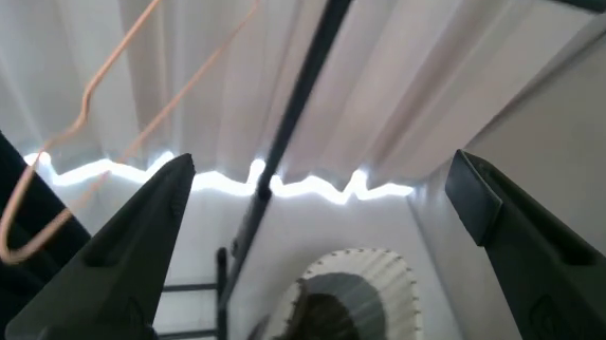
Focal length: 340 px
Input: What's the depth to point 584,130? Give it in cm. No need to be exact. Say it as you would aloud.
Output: Ninety-nine centimetres
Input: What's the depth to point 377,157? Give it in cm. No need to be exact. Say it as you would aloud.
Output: One hundred thirty-four centimetres
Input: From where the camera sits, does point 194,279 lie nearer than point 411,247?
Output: Yes
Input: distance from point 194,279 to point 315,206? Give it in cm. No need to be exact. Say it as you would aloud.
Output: Fifty-five centimetres
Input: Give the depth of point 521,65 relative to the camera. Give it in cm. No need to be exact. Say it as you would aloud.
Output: One hundred two centimetres
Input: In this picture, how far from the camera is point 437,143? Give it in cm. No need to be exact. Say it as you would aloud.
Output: One hundred twenty-nine centimetres
